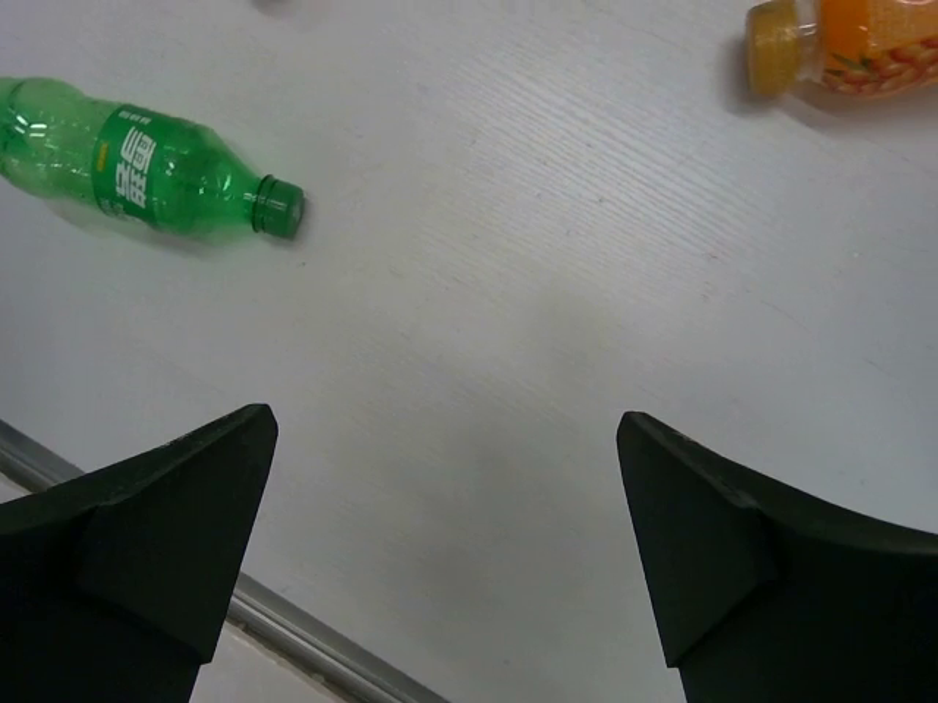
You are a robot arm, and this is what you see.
Relative to the jaws, the side-to-side position of the orange bottle located at (x=861, y=47) is 172 mm to the right.
The forward distance from the fingertips along the approach axis to the orange bottle located at (x=861, y=47) is 176 mm.
To bring the tool in line with the green bottle located at (x=157, y=169), nudge it left.
Moving straight along its axis, the tool tip reaches the level of the green bottle located at (x=157, y=169) after 172 mm.
